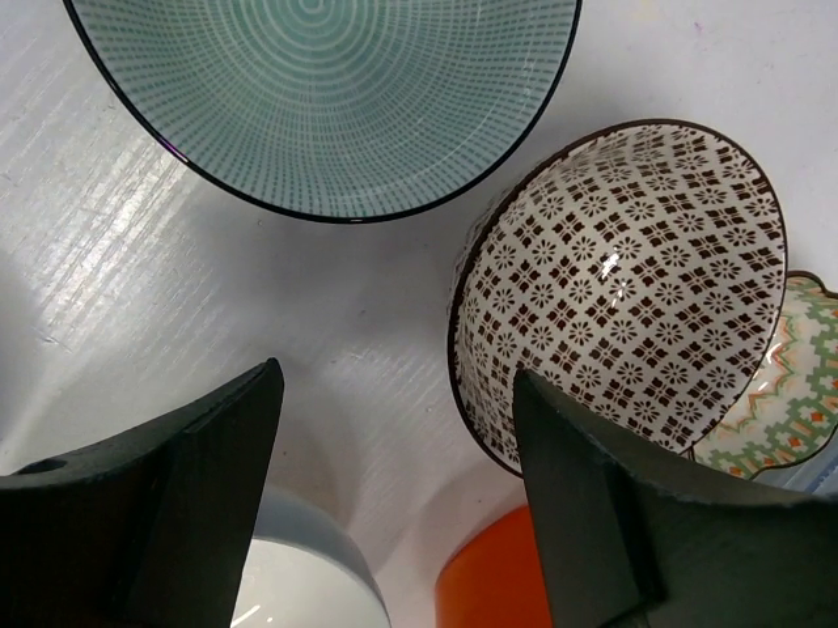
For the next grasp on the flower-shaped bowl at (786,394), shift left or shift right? Right.
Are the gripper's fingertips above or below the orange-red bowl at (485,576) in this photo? Above.
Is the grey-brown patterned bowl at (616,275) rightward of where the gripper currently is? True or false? True.
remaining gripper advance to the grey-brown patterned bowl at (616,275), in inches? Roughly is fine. 2in.
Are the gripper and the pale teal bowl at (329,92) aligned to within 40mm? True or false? False.
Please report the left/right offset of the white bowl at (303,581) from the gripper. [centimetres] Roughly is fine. 3cm left.
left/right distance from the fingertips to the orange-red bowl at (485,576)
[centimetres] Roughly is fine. 4cm right.
